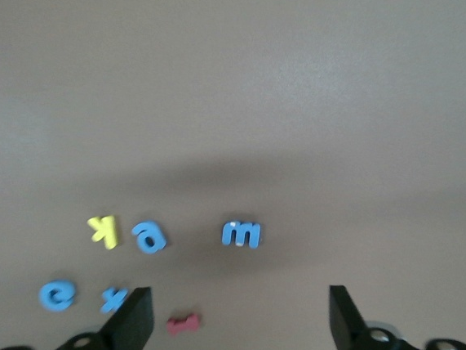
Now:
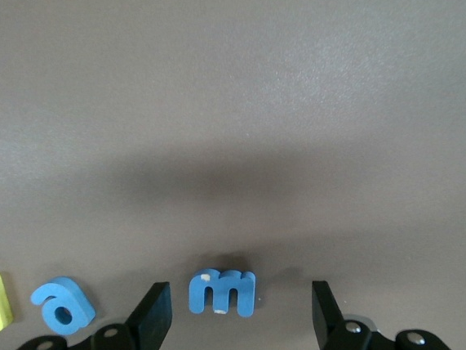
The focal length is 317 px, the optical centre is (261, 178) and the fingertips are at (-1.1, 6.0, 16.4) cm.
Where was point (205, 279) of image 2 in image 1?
[232, 225]
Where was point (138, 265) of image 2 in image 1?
[193, 216]
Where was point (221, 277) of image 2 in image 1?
[242, 224]
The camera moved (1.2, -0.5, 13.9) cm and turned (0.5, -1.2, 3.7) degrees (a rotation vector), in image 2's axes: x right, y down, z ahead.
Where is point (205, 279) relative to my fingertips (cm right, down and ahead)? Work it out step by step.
Match in image 1: (232, 225)
Lens distortion: small
Corrected for the turn = (232, 225) rotated by (-0.5, 1.2, -3.7) degrees = (242, 229)
Parallax in y = 229 - 279 = -50 px
Pixels from centre = 229 - 178 = 51 px
Depth = (focal length * move down - pixels from centre * move ahead) / parallax = (317 * (-0.5) - 51 * 13.9) / (-50) = (-158.5 - 708.9) / (-50) = -867.4 / (-50) = 17.3 cm
Right of the camera = (x - centre x) * depth / focal length = (205 - 261) * 17.3 / 317 = -3.1 cm
Down from the camera = (y - centre y) * depth / focal length = (279 - 178) * 17.3 / 317 = 5.5 cm
Offset = (right, down, depth) - fingertips = (-3.1, 5.5, 17.3) - (-1.1, 6.0, 16.4) = (-2.0, -0.5, 0.9) cm
Is that point where the fingertips would close? maybe
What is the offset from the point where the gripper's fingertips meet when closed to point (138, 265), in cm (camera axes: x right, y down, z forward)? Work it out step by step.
Match in image 1: (193, 216)
Lens distortion: small
Corrected for the turn = (193, 216) rotated by (-0.5, 1.2, -3.7) degrees = (203, 223)
Parallax in x = 203 - 138 = 65 px
Pixels from centre = 203 - 261 = -58 px
Depth = (focal length * move right - pixels from centre * move ahead) / parallax = (317 * 1.2 - (-58) * 13.9) / 65 = (380.4 - (-806.2)) / 65 = 1186.6 / 65 = 18.3 cm
Right of the camera = (x - centre x) * depth / focal length = (138 - 261) * 18.3 / 317 = -7.1 cm
Down from the camera = (y - centre y) * depth / focal length = (265 - 178) * 18.3 / 317 = 5.0 cm
Offset = (right, down, depth) - fingertips = (-7.1, 5.0, 18.3) - (-1.1, 6.0, 16.4) = (-6.0, -1.0, 1.9) cm
Is that point where the fingertips would close? no
